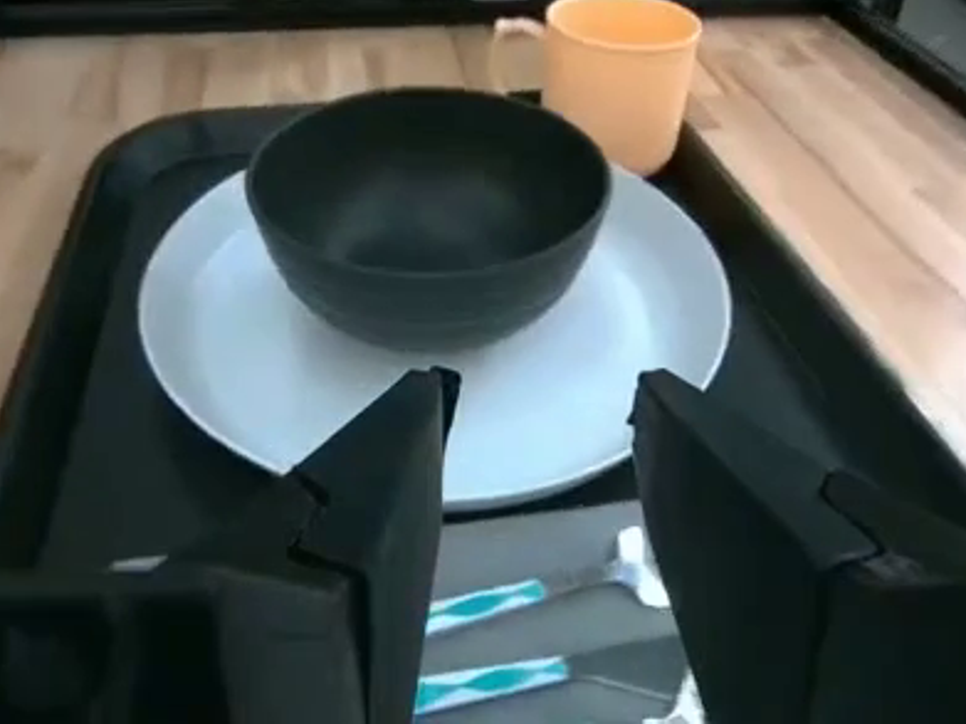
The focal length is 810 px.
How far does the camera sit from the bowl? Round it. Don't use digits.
Thirty-nine centimetres.
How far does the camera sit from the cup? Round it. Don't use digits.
Forty-seven centimetres.
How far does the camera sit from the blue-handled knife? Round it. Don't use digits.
Twenty-five centimetres.
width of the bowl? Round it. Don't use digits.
Fourteen centimetres.
